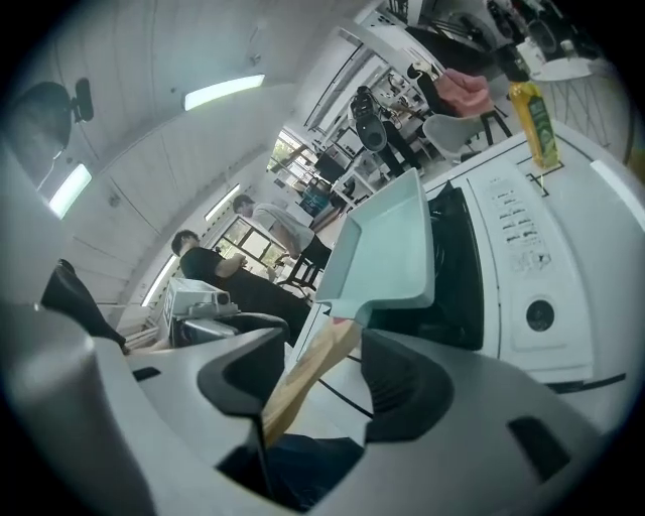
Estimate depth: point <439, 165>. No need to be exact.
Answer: 1.5 m.
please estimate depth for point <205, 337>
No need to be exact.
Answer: 0.1 m.
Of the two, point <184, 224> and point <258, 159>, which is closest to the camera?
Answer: Point <184, 224>.
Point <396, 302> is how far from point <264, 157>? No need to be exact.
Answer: 4.8 m.
